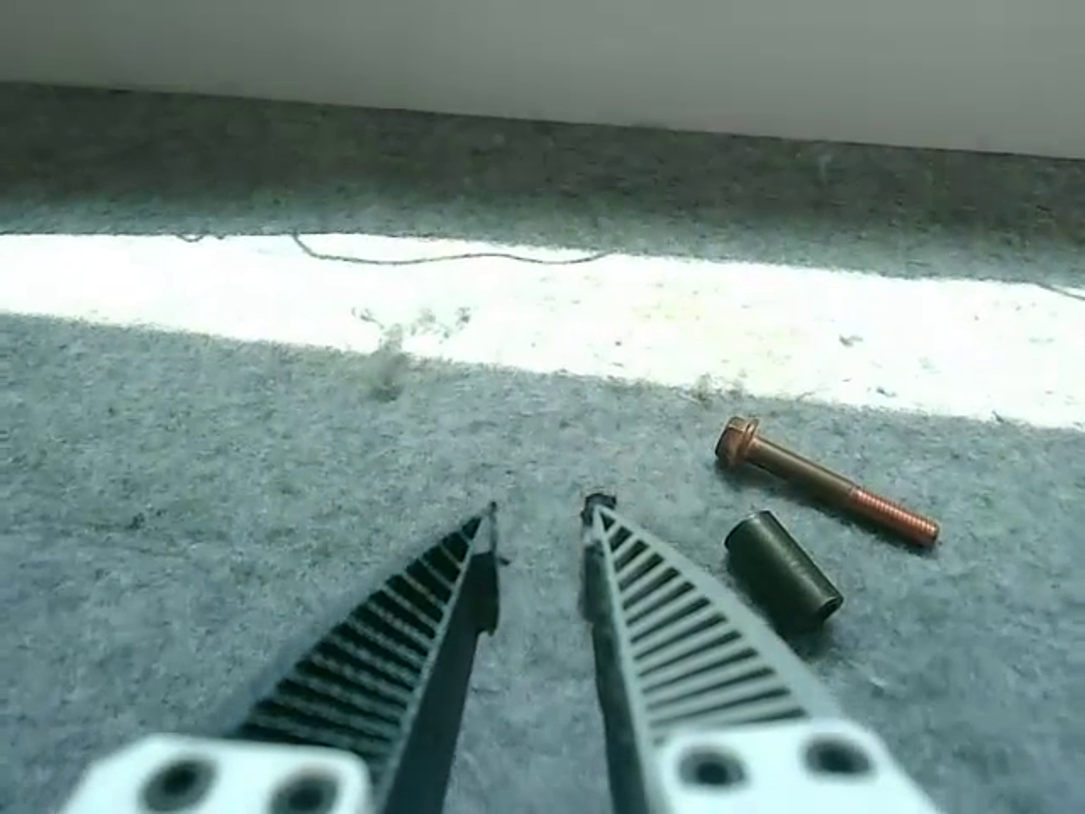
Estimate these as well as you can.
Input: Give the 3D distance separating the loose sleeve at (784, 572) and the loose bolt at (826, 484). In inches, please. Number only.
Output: 1.8
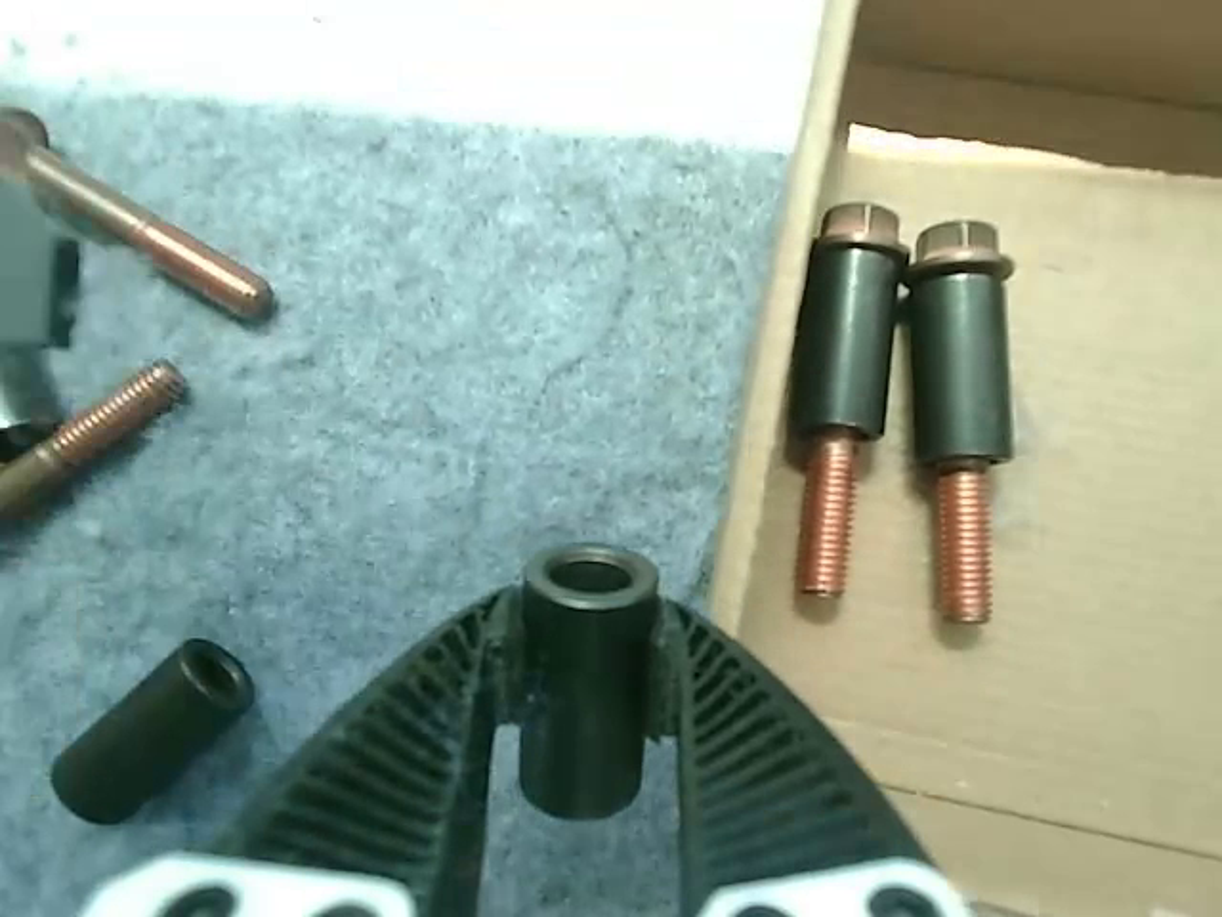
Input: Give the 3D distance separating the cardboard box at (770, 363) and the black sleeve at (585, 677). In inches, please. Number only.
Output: 2.0
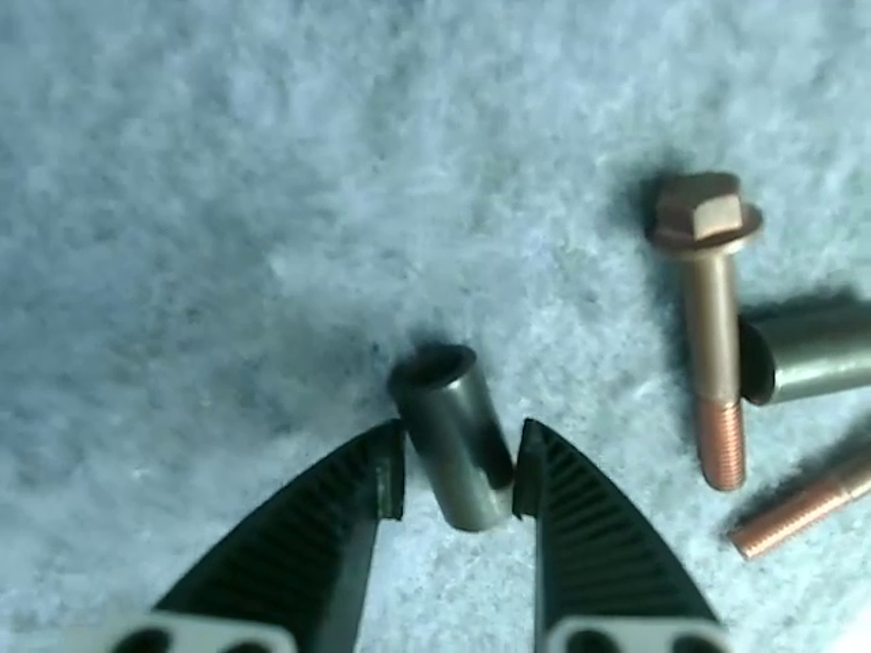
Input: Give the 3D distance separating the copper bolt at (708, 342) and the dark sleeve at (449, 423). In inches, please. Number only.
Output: 2.2
